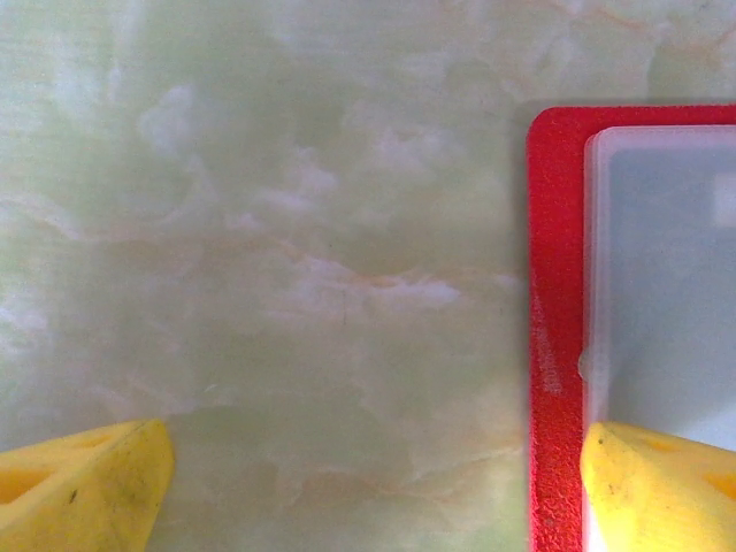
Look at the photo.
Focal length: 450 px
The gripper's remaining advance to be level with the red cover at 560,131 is 3.2 centimetres.
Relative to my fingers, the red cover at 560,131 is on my right.
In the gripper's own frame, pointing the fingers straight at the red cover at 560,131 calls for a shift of 4.0 centimetres to the right and 5.2 centimetres up.
